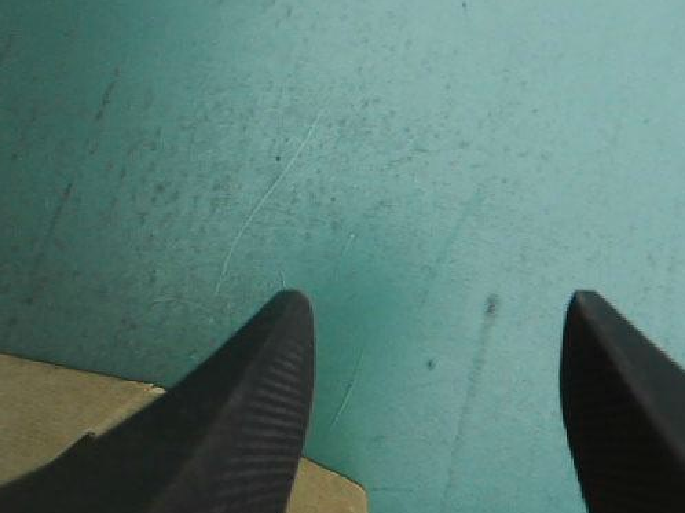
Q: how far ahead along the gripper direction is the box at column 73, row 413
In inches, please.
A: Close to 4.8 in.
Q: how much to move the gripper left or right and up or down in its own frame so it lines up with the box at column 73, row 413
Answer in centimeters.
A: You'd move 14.6 cm left and 12.3 cm down.
